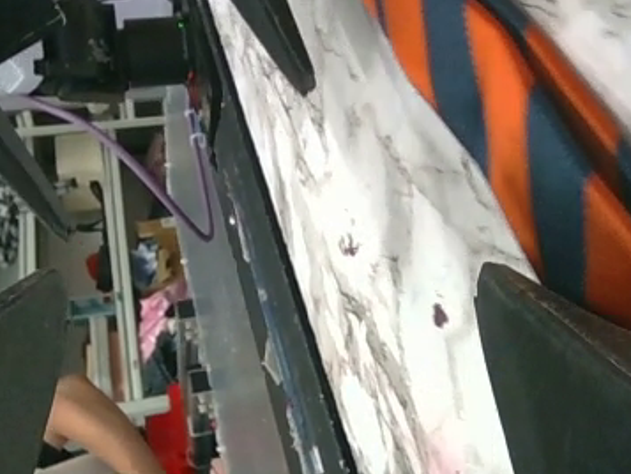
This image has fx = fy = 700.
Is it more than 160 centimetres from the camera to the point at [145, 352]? yes
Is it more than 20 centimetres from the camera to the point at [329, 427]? yes
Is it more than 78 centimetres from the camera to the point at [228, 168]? no
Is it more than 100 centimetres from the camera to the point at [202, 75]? no
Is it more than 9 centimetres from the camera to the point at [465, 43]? yes
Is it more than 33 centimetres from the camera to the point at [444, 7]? no
